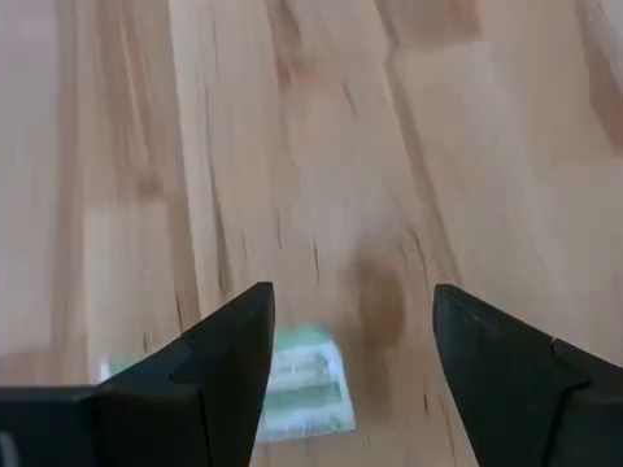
Prompt: I want to know how far point (210, 385) is from the camera. Use centimetres.
Response: Roughly 6.1 cm.

Prompt: Looking at this photo, what's the depth of point (621, 49) in centimetres?
Response: Roughly 16.7 cm.

Prompt: From the camera, how far is point (582, 97) in centimetres?
Response: Roughly 16.4 cm.

Prompt: Report the depth value at point (87, 97). Use centimetres.
Response: Roughly 18.7 cm.

Prompt: Depth reading at point (87, 350) in centimetres?
Response: Roughly 15.8 cm.

Prompt: Is point (479, 359) out past 20 cm from the camera?
Response: No.

